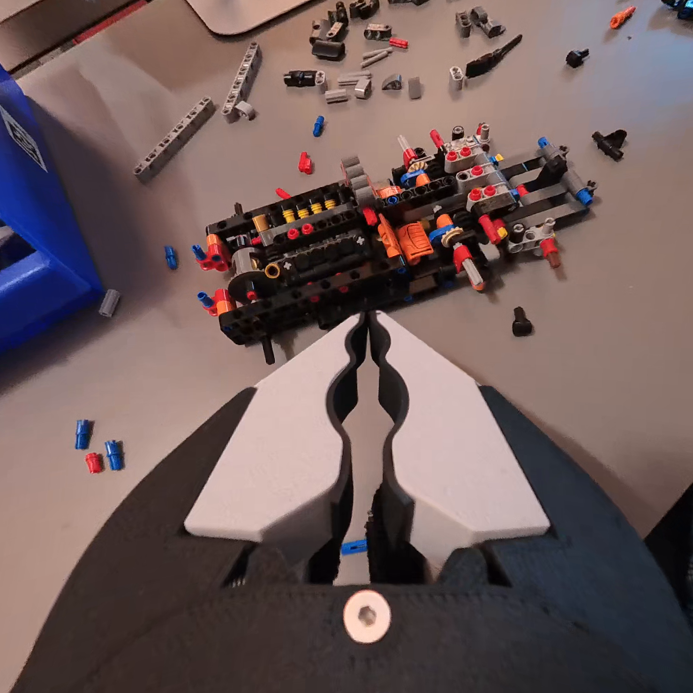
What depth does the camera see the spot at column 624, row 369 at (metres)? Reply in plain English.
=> That's 0.181 m.
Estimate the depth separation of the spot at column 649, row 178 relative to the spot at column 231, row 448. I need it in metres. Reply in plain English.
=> 0.141 m, approximately.
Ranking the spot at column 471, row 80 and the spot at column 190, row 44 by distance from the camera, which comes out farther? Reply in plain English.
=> That's the spot at column 190, row 44.
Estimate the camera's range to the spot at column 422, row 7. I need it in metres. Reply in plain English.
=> I'd say 0.323 m.
